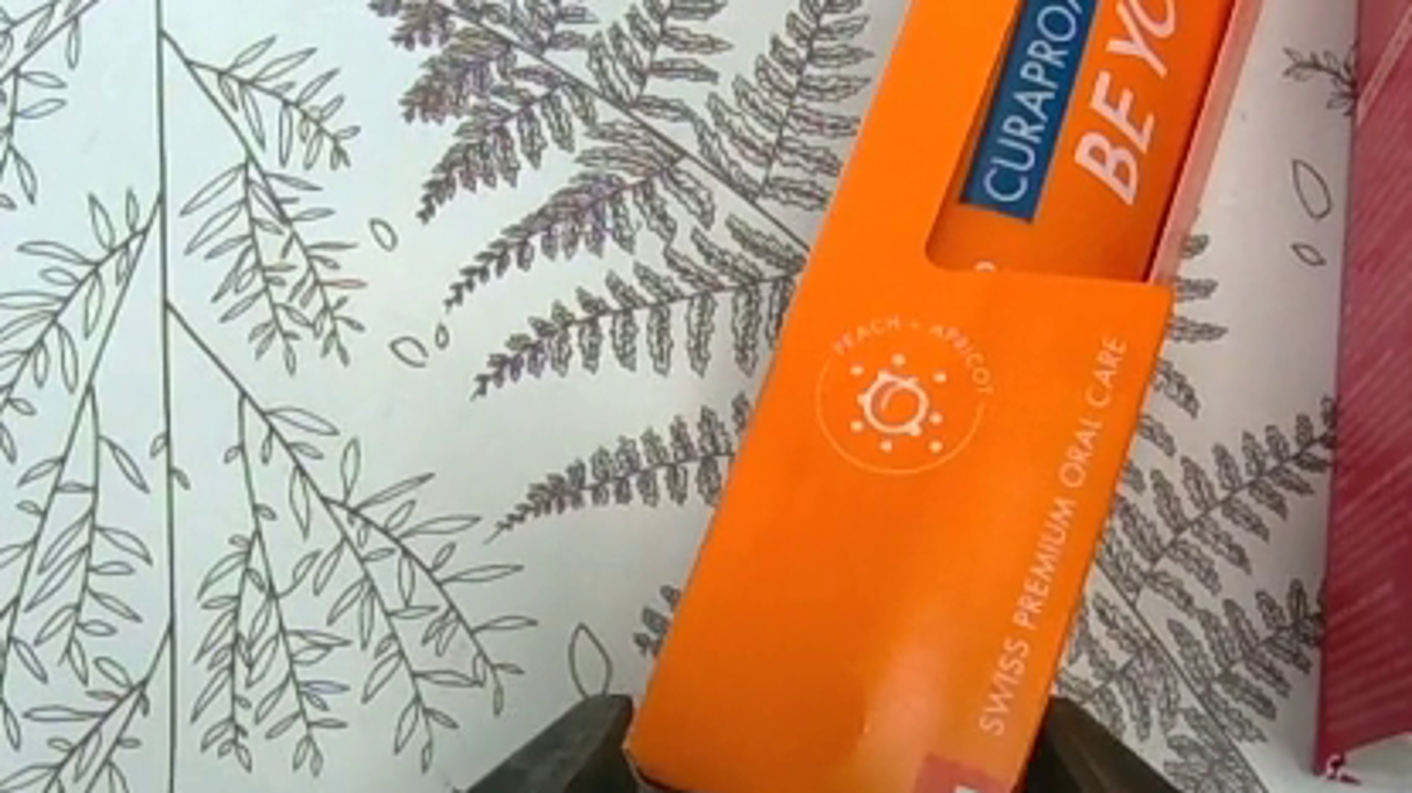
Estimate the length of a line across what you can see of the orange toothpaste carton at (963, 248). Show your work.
Actual span ≈ 3.4 cm
Endpoints: (836, 206), (1165, 316)
Span in pixels = √((1165 - 836)² + (316 - 206)²) = 347 px
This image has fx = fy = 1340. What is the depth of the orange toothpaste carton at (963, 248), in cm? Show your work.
Depth = focal length · actual span / span in pixels = 1340 · 3.4 / 347 = 13.1 cm
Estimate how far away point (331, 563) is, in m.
0.159
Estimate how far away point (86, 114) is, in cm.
17.5
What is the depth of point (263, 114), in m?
0.175
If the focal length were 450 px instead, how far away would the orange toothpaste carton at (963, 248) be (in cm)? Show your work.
Depth = focal length · actual span / span in pixels = 450 · 3.4 / 347 = 4.4 cm
